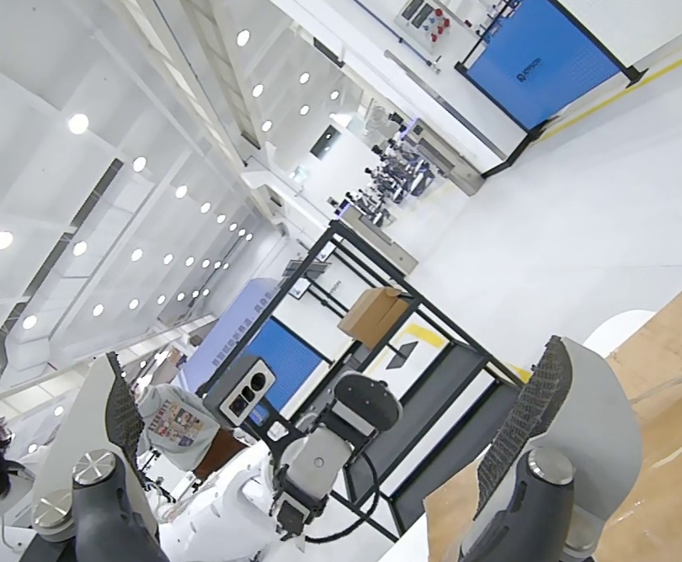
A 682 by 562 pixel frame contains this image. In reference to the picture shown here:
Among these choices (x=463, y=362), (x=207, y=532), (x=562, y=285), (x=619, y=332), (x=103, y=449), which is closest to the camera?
(x=103, y=449)

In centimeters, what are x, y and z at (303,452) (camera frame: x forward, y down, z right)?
(33.5, 14.7, -3.6)

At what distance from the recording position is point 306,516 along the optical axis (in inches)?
11.40

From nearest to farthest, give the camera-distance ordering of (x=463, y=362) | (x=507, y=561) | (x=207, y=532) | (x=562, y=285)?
(x=507, y=561), (x=207, y=532), (x=463, y=362), (x=562, y=285)

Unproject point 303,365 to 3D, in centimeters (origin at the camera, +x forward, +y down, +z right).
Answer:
(388.4, 82.3, -41.1)

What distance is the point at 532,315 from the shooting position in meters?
1.934

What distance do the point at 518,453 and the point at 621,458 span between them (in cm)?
1.9

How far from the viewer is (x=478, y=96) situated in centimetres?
402.1

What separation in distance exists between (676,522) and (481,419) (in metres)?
1.482

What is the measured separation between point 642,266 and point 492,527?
6.096ft

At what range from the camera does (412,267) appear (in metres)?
4.350

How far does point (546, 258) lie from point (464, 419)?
3.569ft

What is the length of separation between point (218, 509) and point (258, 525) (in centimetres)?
4.9

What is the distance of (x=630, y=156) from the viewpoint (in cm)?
225.8

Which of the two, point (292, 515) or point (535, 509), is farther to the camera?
point (292, 515)

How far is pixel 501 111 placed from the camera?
4.077 metres

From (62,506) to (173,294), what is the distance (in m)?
6.489

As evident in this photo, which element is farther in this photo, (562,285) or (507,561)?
(562,285)

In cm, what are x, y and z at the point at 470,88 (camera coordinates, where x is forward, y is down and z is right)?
(401.3, -182.0, 119.4)

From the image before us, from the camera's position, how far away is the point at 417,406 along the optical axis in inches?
62.17

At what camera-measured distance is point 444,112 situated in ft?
13.184

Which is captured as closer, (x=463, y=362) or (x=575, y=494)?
(x=575, y=494)

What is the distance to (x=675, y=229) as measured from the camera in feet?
5.014
